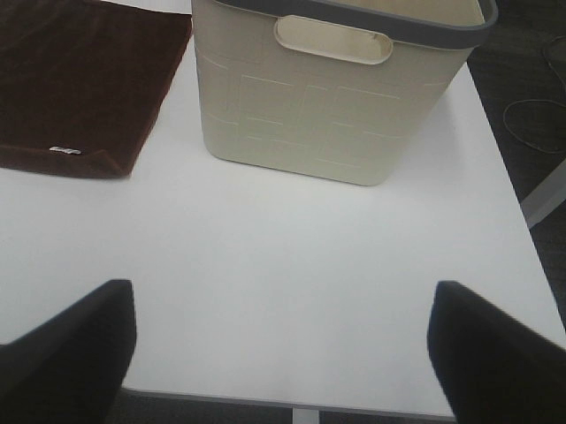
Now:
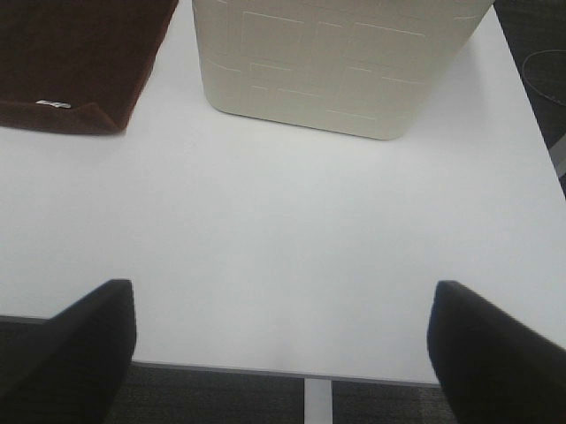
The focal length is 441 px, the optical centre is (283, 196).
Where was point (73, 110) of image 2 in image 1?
[84, 157]
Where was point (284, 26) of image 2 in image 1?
[277, 87]
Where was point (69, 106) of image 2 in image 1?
[79, 152]
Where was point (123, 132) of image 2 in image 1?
[128, 177]
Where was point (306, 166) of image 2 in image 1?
[296, 209]
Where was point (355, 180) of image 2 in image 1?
[341, 223]
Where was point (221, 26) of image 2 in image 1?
[221, 86]
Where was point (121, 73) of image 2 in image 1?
[128, 123]
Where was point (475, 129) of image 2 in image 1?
[451, 177]
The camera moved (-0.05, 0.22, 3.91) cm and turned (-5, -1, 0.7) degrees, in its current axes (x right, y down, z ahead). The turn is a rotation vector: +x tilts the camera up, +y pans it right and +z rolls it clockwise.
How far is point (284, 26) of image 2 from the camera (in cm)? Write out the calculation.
Match in image 1: (277, 87)
Lens distortion: small
With the camera's turn undone = (277, 87) rotated by (5, 1, -0.7) degrees = (283, 45)
Parallax in y = 45 - 26 = 19 px
Pixels from centre = 45 - 196 = -151 px
Depth = (focal length * move down - pixels from centre * move ahead) / parallax = (441 * 0.22 - (-151) * 3.91) / 19 = (97.02 - (-590.41)) / 19 = 687.43 / 19 = 36.2 cm
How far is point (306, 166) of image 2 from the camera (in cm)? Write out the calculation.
Match in image 1: (296, 209)
Lens distortion: small
With the camera's turn undone = (296, 209) rotated by (5, 1, -0.7) degrees = (304, 170)
Parallax in y = 170 - 166 = 4 px, too small to triangulate
Depth: about 45.8 cm
